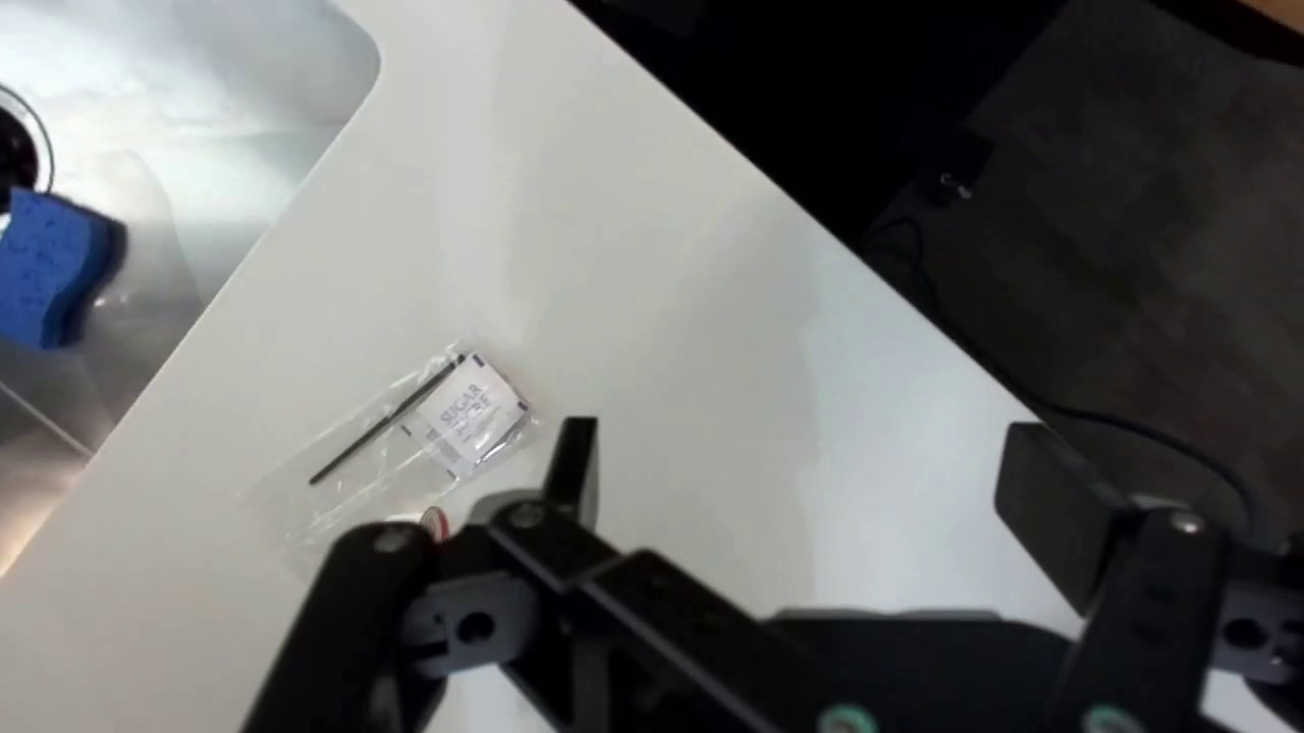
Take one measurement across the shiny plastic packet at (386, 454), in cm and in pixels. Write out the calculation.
Actual span ≈ 7.0 cm
Edge pixels: (357, 409), (424, 510)
Apparent span = √((424 - 357)² + (510 - 409)²) = 121 px
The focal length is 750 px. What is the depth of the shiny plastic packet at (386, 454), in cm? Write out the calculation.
Depth = focal length × actual span / apparent span = 750 × 7.0 / 121 = 43.4 cm
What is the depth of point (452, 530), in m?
0.437
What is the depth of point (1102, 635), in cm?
8.4
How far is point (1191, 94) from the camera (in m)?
1.229
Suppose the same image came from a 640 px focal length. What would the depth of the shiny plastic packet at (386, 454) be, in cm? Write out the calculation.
Depth = focal length × actual span / apparent span = 640 × 7.0 / 121 = 37.0 cm
